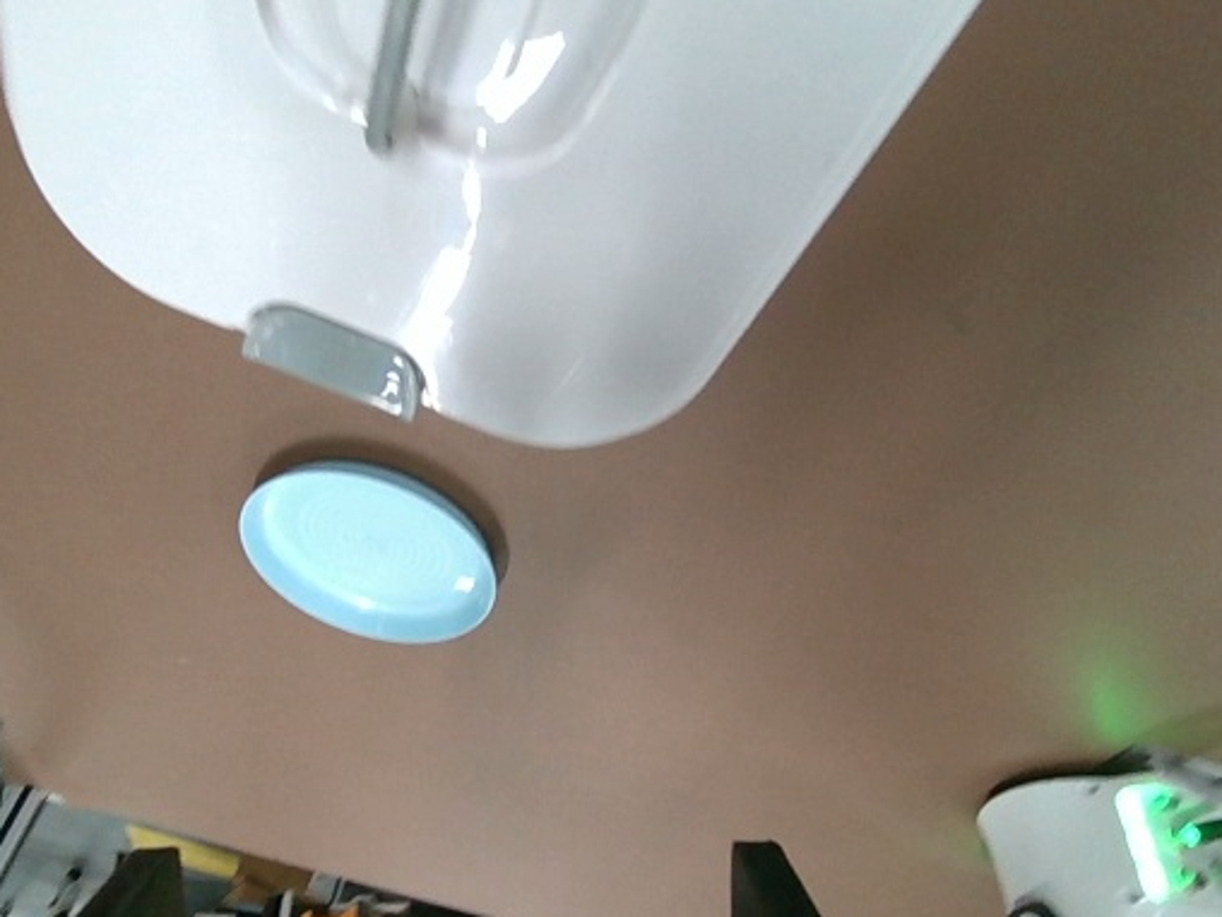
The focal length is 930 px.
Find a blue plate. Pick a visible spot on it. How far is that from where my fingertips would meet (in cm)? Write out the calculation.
Where the fingertips would meet: at (458, 862), depth ≈ 16.4 cm
Blue plate: at (362, 545), depth ≈ 66.6 cm
Forward = object depth - fingertip depth = 66.6 - 16.4 = 50.2 cm
Right of the fingertips ≈ -10.2 cm
Down from the fingertips ≈ -4.4 cm
Straight-line distance = sqrt(forward^2 + right^2 + down^2) = sqrt(50.2^2 + (-10.2)^2 + (-4.4)^2) = 51.4 cm
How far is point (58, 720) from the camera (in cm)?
105.0
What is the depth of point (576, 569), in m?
0.65
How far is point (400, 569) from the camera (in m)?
0.68
